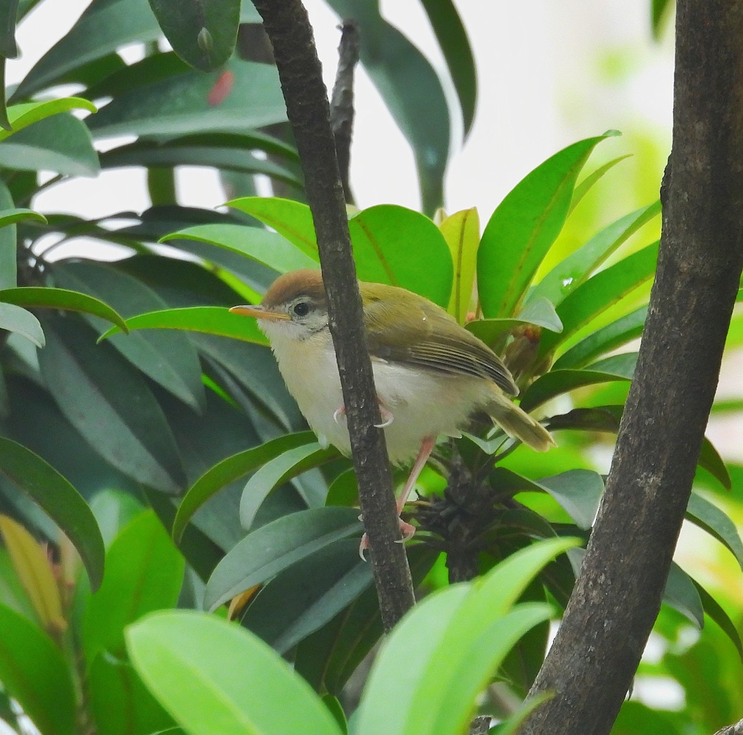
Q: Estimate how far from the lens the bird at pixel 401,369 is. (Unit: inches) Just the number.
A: 15.2
